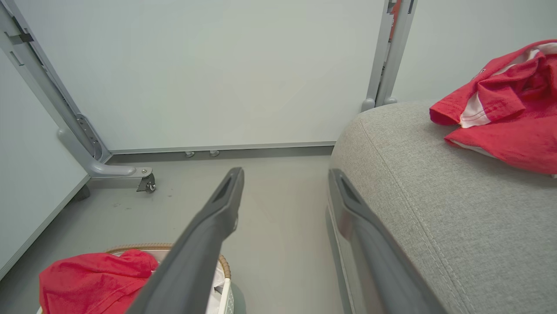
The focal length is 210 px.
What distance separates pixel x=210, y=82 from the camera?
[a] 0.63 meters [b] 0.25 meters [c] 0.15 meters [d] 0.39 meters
[a]

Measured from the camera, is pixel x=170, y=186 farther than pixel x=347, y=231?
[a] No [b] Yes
[b]

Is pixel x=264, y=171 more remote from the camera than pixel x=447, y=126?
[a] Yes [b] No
[a]

